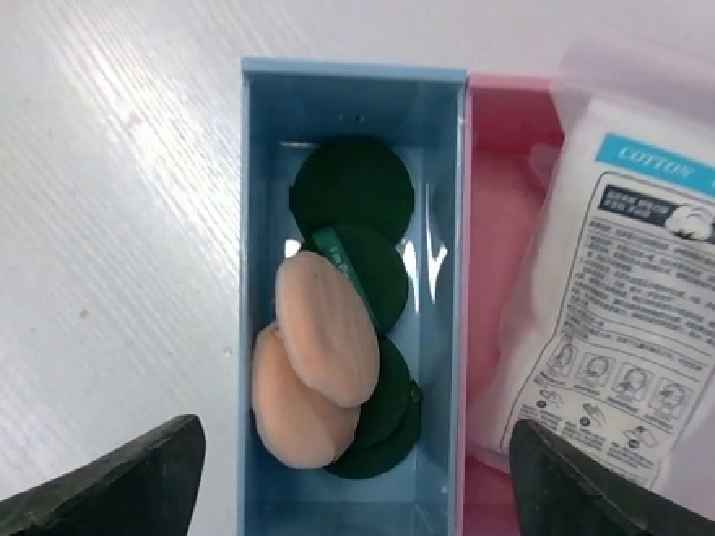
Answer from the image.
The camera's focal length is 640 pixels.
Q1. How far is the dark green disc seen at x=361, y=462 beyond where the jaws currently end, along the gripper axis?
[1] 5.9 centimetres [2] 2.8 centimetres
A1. 1

